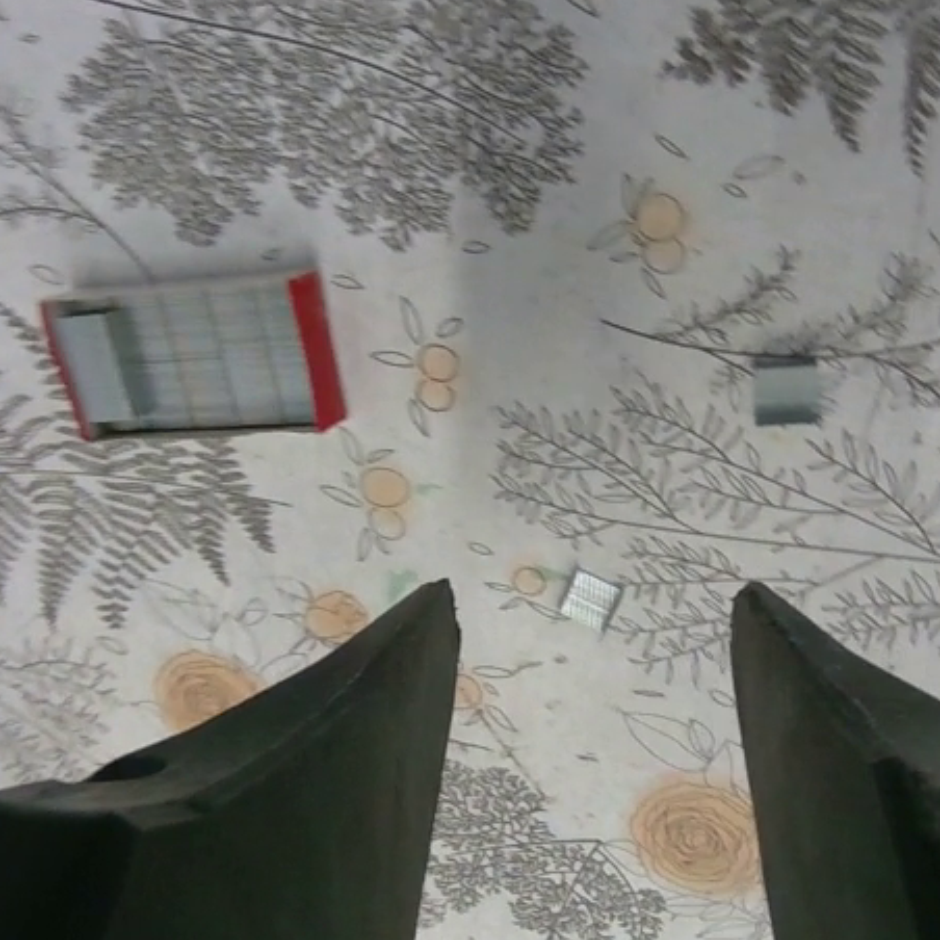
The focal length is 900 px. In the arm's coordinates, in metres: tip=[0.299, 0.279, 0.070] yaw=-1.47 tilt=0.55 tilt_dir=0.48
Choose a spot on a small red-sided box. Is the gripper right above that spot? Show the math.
Small red-sided box: pixel (188, 356)
Where the gripper would land: (658, 471)
Offset right in the picture ≈ -0.114 m
Offset up in the picture ≈ 0.025 m
Picture right, in the arm's axes = (cos(yaw), sin(yaw)) = (cos(-1.47), sin(-1.47)) = (0.101, -0.995)
Picture up, in the arm's axes = (-sin(yaw), cos(yaw)) = (0.995, 0.101)
Move = offset right × picture right + offset up × picture up = -0.114 × (0.101, -0.995) + 0.025 × (0.995, 0.101) = (0.013, 0.116) m
Goal = tip + move = (0.299, 0.279) + (0.013, 0.116) = (0.312, 0.395) m
Distance to move = √(0.013² + 0.116²) = 0.117 m
Lined up (within 0.02 m)? 0.117 ≥ 0.02, so no
